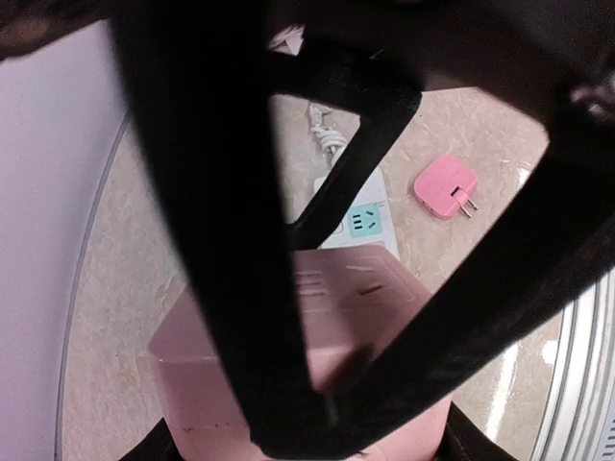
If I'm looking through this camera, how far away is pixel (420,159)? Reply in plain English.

Roughly 0.383 m.

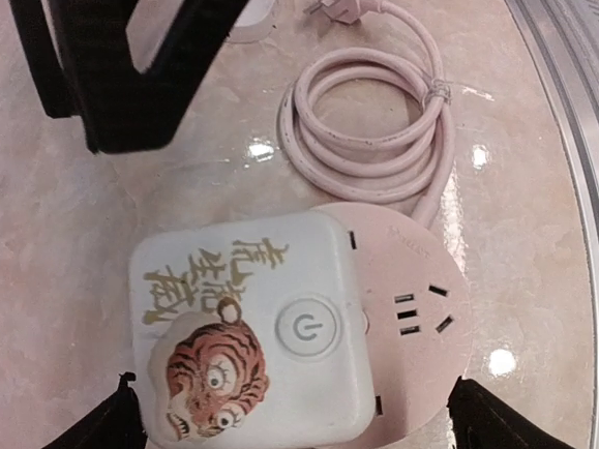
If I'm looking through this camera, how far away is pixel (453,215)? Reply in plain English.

Roughly 0.175 m.

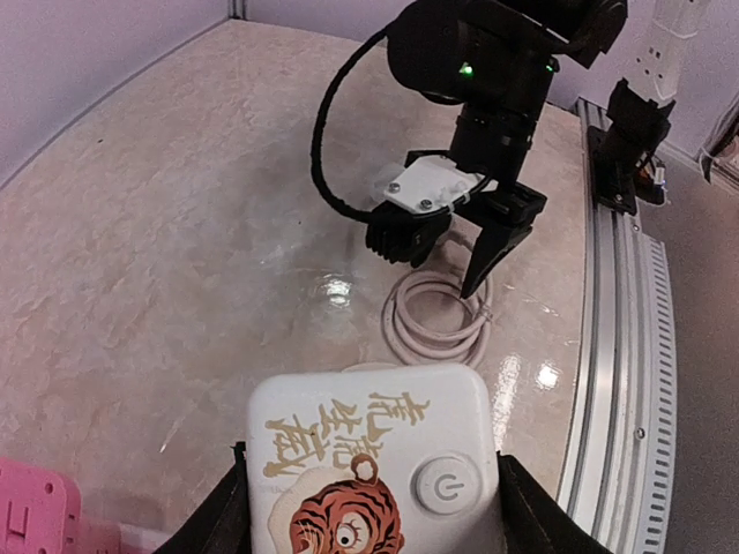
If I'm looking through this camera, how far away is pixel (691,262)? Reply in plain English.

Roughly 0.440 m.

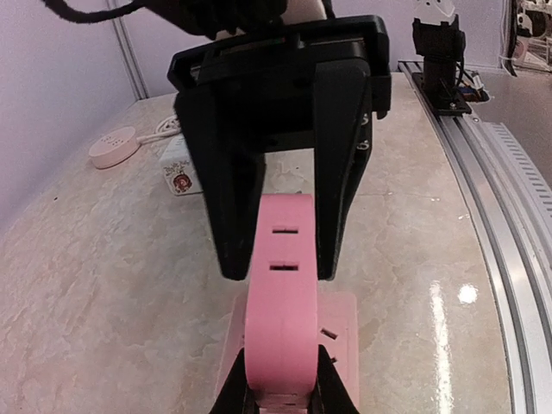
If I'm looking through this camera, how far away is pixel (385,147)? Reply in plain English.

Roughly 0.380 m.

